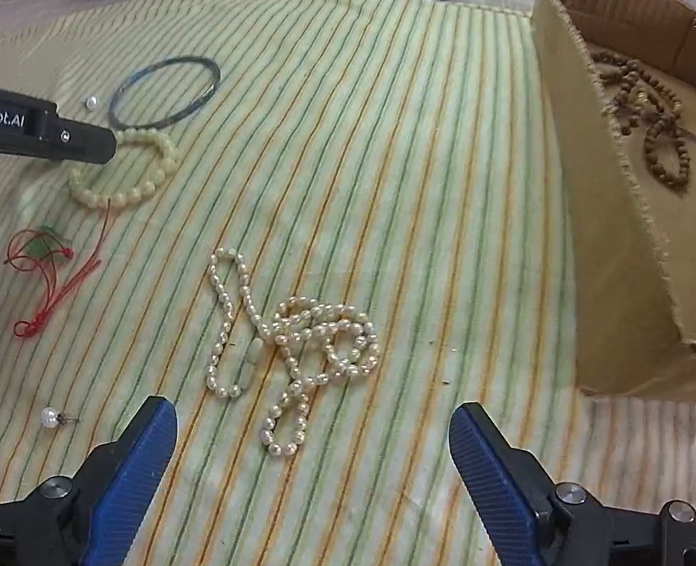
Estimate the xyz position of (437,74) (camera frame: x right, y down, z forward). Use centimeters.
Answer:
(5.1, -11.4, 21.4)

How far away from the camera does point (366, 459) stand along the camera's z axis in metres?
0.132

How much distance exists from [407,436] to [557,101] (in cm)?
17.1

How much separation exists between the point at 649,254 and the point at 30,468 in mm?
225

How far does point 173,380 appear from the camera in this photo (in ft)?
0.470

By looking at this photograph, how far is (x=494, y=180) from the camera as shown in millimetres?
180

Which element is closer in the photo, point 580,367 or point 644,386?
point 644,386

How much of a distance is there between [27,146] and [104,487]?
0.124m

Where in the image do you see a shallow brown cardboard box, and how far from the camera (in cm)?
(619, 193), 11.1 cm

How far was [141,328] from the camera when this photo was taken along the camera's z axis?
5.98 inches

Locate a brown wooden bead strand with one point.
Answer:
(647, 109)

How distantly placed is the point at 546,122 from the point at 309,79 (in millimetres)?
129

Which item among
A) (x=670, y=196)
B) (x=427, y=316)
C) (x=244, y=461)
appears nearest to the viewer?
(x=244, y=461)

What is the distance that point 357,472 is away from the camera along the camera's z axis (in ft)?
0.426

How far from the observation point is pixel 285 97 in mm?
207

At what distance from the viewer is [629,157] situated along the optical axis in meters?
0.186

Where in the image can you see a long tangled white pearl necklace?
[297, 339]

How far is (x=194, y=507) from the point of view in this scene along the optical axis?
12.3 centimetres

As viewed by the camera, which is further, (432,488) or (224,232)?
(224,232)

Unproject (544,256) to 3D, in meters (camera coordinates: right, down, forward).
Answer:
(0.081, -0.011, 0.163)
